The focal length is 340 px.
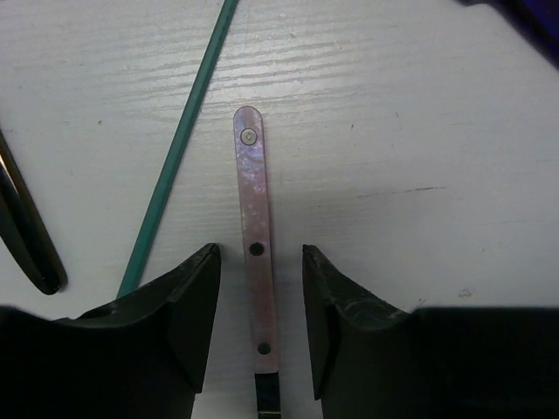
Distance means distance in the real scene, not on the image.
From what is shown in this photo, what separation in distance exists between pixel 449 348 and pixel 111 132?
146mm

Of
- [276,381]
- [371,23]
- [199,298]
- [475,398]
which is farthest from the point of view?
[276,381]

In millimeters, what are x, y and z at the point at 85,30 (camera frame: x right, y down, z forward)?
(-75, -73, 135)

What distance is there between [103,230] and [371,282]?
0.395ft

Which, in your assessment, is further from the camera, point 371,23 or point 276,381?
point 276,381

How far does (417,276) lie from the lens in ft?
0.500

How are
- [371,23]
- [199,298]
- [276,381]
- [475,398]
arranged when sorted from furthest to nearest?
[276,381]
[371,23]
[199,298]
[475,398]

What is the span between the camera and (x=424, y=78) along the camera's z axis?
0.453ft

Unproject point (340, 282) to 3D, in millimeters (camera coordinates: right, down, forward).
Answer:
(19, 20, 99)

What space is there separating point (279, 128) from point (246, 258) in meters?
0.057

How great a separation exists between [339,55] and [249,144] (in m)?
0.051

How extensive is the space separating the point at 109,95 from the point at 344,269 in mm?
123

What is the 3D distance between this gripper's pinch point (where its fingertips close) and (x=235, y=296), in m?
0.024

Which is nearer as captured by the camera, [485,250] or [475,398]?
[475,398]

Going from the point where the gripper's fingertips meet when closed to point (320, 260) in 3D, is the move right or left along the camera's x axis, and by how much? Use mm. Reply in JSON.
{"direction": "right", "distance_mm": 22}

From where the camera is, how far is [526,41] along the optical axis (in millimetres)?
136

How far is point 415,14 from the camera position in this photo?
134 mm

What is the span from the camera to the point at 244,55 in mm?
137

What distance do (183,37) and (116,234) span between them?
8.7 cm

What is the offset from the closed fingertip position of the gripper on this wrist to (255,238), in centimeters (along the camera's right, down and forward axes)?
(-0.2, -0.6, -0.2)

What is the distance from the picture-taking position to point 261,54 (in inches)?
5.39

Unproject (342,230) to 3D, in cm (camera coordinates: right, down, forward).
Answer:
(3.0, 0.8, 14.9)

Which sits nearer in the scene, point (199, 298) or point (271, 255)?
point (199, 298)

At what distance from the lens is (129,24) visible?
0.443 feet

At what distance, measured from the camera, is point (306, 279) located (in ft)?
0.436

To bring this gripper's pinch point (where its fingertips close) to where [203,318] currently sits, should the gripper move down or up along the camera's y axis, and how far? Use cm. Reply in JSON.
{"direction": "down", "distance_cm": 1.9}

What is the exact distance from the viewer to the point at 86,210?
0.484 ft
